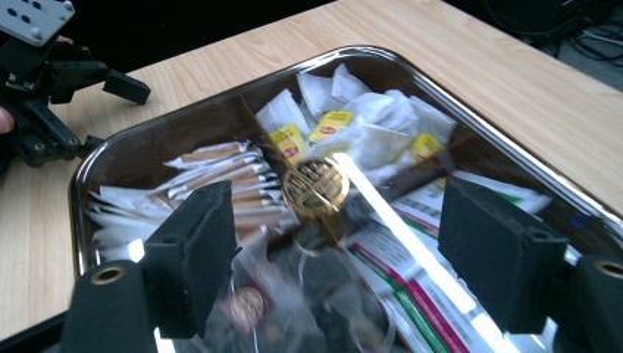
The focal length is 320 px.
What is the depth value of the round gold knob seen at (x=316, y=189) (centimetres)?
About 15.6 centimetres
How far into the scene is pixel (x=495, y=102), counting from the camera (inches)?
About 12.0 inches
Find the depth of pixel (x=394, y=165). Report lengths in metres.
About 0.201 metres
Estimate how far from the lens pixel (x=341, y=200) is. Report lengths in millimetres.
About 152 millimetres
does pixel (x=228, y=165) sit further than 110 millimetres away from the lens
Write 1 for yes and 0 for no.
1
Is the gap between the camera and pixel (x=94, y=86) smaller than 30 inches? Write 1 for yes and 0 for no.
1
